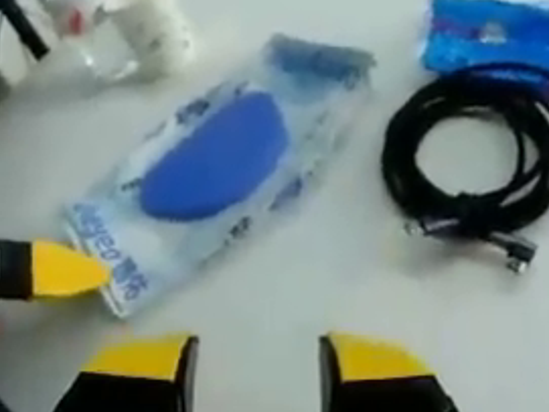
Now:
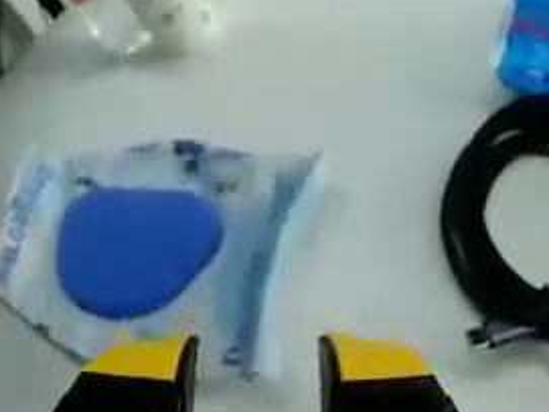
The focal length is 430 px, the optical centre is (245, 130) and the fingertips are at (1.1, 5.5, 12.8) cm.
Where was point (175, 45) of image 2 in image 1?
[159, 69]
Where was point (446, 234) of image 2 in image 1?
[387, 176]
